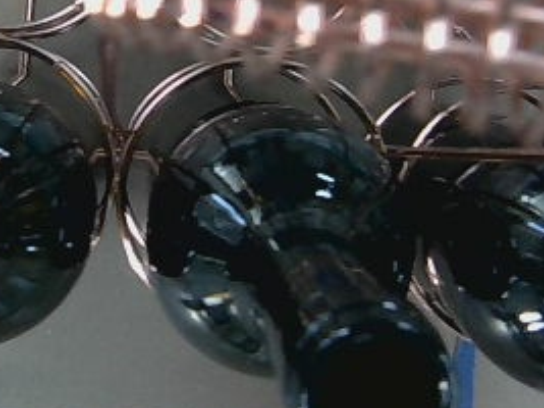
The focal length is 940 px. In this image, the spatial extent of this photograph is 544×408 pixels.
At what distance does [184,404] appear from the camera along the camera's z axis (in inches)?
16.46

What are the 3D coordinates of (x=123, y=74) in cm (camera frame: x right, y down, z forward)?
(-6.3, -5.5, 39.4)

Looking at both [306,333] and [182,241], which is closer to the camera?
[306,333]

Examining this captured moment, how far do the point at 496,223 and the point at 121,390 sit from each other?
20.8 cm

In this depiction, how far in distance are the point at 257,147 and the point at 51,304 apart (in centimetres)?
6.7

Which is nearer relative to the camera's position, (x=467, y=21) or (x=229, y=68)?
(x=467, y=21)

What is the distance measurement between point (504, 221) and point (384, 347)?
0.376 ft

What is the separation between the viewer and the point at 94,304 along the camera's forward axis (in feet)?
1.33

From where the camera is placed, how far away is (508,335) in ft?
0.87

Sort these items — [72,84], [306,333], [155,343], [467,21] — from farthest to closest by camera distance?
1. [155,343]
2. [72,84]
3. [306,333]
4. [467,21]

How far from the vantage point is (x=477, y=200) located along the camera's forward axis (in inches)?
10.74

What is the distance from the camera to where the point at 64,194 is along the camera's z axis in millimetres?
236

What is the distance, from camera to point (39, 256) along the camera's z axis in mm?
228

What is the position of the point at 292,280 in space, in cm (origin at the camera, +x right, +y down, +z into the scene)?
(0.4, 1.5, 18.6)

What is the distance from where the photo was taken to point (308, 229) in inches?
8.33

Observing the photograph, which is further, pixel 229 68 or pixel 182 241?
pixel 229 68

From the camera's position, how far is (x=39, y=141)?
9.25 inches

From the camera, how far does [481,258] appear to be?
26.7cm

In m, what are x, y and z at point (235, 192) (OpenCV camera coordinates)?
(-0.009, -0.003, 0.238)

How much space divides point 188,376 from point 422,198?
0.16 meters

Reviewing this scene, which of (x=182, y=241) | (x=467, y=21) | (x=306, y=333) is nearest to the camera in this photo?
(x=467, y=21)

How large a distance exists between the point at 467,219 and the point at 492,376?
18.1 centimetres

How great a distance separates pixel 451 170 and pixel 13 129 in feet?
0.44
